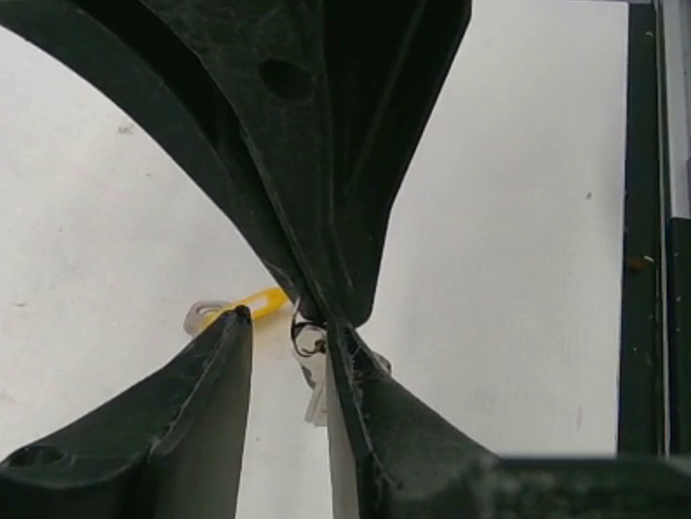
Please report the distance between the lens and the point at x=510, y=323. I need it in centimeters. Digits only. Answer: 34.2
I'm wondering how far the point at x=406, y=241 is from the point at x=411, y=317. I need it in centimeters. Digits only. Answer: 5.0
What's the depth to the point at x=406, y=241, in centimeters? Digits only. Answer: 37.9
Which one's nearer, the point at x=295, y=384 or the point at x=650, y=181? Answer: point at x=295, y=384
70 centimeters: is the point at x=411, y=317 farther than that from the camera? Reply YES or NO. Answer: NO
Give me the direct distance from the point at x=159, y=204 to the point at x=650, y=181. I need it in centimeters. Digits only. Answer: 28.5
